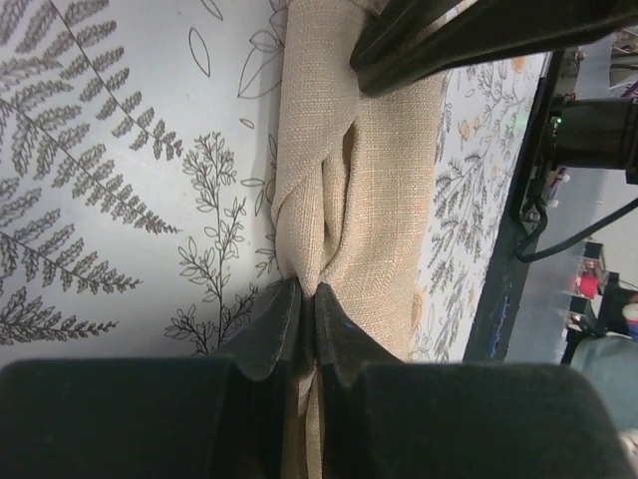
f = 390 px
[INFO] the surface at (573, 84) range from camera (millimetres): 405
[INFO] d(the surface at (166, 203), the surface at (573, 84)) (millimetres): 460
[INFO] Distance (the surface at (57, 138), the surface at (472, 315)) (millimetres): 304
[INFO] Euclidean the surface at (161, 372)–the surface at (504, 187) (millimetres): 340
